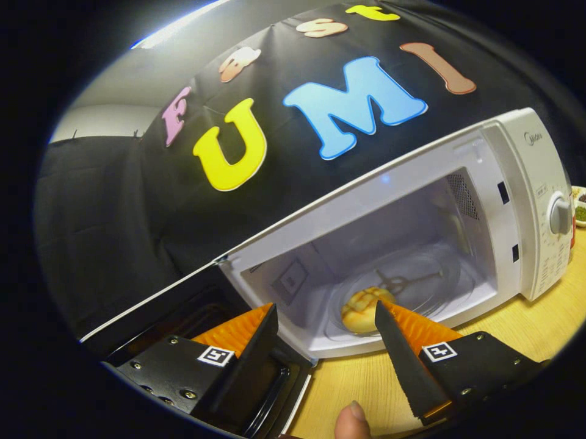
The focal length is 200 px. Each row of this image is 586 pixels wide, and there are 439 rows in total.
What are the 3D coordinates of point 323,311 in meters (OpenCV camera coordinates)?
(0.046, 0.174, 0.294)

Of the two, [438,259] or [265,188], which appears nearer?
[438,259]

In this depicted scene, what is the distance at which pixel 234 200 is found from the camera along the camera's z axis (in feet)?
2.069

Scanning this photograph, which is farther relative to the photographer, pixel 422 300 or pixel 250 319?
pixel 422 300

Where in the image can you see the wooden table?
[516,342]

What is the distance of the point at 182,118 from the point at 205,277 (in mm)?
886

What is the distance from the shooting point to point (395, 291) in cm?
25.7

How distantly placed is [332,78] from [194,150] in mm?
561

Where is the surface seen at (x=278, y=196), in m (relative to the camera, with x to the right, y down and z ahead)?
(-0.044, -0.076, 0.575)

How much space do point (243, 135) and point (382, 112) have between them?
1.381ft

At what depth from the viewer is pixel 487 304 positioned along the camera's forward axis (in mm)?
124

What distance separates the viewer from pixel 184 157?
69.3 cm

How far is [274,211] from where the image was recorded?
0.589 meters

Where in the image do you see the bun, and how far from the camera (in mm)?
(361,309), 201 mm

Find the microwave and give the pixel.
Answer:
(516, 201)

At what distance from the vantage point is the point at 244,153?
588 millimetres

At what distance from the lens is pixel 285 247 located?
0.183 m

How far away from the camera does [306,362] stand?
0.662 ft

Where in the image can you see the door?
(174, 310)

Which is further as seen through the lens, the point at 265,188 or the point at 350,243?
the point at 265,188

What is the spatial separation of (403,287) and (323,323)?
0.140m
